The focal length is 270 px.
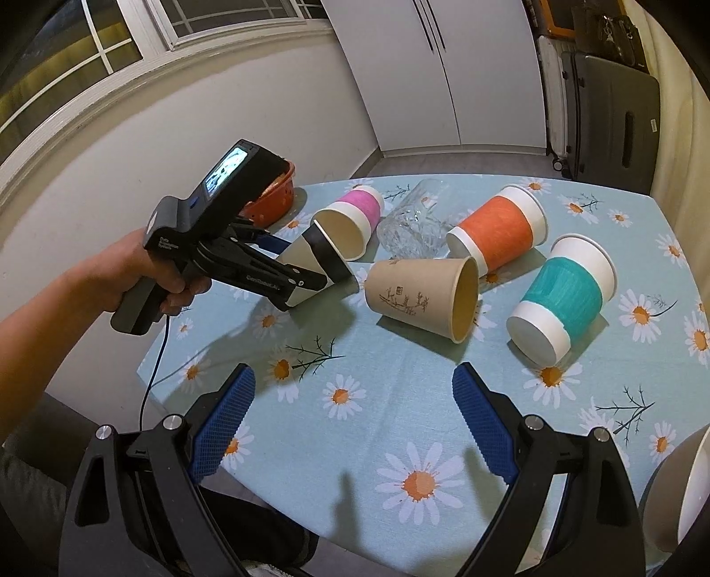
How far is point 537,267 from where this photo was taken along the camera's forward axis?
0.779 ft

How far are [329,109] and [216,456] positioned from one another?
143.0 cm

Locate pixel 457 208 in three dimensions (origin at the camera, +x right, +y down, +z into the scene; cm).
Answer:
(11.6, -9.4, 27.2)

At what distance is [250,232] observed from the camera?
0.899ft

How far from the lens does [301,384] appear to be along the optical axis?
0.249 m

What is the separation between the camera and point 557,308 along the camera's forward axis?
0.485 ft

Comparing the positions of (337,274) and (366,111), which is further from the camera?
(366,111)

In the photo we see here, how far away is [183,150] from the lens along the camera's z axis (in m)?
0.594

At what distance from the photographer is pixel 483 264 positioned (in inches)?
8.93

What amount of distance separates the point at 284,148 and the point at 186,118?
1.438ft

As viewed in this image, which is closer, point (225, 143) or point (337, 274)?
point (337, 274)

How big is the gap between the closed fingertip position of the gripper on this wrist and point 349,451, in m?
0.109

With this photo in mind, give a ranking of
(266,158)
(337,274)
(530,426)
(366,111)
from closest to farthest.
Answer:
(530,426) → (266,158) → (337,274) → (366,111)

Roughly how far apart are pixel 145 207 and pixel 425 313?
72.8cm

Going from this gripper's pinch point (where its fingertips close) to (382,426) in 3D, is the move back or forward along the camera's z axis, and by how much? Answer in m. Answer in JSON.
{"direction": "forward", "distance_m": 0.070}

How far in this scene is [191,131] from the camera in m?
0.597

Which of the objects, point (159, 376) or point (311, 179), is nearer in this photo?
point (159, 376)

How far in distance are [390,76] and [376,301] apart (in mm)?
1479

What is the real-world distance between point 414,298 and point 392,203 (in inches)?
9.45

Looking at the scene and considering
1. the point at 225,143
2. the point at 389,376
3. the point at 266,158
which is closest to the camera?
the point at 266,158

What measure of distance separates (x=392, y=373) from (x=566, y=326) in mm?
147

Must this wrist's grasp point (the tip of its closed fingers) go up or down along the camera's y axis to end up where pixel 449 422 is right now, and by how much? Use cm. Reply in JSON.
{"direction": "down", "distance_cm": 6.1}

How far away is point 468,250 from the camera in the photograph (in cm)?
22.4

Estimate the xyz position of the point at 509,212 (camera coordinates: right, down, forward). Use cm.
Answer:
(14.7, -7.7, 21.5)

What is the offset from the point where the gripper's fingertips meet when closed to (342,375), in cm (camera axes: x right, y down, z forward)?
(-0.9, 3.7, 11.3)

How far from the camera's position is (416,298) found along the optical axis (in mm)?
204

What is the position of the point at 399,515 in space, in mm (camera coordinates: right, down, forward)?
(34, 159, 146)
